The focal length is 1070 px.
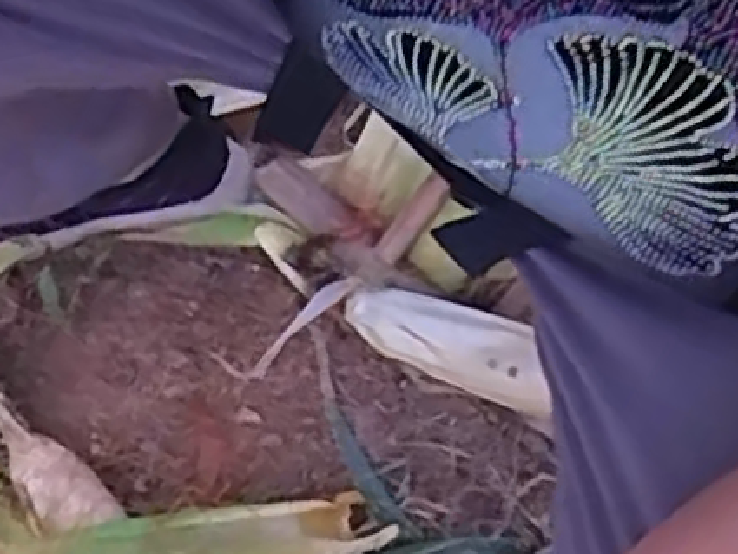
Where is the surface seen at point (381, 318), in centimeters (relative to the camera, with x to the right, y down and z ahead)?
(0.8, 3.0, 76.2)

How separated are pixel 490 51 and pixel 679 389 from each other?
15.3 cm

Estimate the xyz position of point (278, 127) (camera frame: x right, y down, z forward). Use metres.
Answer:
(-0.047, -0.077, 0.564)

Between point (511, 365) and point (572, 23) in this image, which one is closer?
point (572, 23)

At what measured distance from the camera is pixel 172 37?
1.584ft

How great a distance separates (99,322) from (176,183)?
11.9cm

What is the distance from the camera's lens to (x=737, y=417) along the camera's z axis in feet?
1.222

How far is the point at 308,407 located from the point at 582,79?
48.0cm

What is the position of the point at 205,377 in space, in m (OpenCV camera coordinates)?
(-0.118, 0.073, 0.765)

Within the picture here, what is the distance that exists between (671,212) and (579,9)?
67 millimetres

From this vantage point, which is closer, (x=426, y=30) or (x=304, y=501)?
(x=426, y=30)

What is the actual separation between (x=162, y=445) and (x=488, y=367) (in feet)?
0.782

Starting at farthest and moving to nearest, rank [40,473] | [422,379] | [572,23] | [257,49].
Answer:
[422,379], [40,473], [257,49], [572,23]

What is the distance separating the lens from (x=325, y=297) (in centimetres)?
76.1

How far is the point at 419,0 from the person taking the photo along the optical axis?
31.4 cm

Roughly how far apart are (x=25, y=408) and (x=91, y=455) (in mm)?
61

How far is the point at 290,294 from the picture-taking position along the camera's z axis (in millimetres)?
788

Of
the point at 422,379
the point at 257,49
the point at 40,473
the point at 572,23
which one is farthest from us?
the point at 422,379

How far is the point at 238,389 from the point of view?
30.38 inches

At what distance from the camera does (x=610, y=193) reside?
0.346 meters

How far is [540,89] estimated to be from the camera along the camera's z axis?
333 millimetres

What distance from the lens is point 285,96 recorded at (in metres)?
0.527
